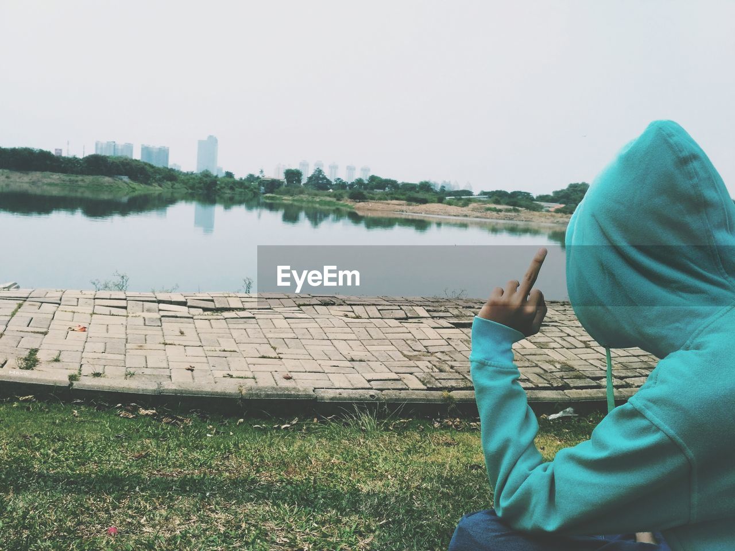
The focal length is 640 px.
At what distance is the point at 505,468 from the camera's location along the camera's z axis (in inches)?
48.6

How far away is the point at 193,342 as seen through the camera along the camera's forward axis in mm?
5215

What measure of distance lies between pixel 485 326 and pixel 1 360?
398 centimetres

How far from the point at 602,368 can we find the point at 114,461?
393cm

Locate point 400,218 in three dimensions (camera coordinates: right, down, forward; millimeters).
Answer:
(1054, -1823, 20453)

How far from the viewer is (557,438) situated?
4004 mm

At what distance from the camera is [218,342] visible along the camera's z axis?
5285 mm

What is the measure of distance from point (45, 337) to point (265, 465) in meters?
2.64

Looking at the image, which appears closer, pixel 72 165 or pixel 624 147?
pixel 624 147

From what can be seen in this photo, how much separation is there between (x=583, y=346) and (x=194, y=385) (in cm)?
378

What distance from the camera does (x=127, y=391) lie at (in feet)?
12.6

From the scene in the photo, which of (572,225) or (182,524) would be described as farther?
(182,524)

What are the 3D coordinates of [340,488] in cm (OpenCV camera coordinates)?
(-13, 98, 296)

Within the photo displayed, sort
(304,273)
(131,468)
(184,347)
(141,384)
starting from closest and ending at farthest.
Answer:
(131,468)
(141,384)
(184,347)
(304,273)

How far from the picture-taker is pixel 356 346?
5.53 m

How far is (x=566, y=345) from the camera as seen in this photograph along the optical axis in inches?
238

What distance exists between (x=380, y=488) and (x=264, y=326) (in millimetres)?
3149

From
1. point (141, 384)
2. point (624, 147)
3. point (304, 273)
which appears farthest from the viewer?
point (304, 273)

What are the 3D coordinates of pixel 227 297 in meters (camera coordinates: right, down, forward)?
(-1.49, 0.23, 6.79)

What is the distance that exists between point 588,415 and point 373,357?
1.71 meters

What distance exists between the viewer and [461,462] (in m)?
3.41

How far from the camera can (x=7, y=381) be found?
3795 mm

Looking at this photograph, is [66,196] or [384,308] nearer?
[384,308]
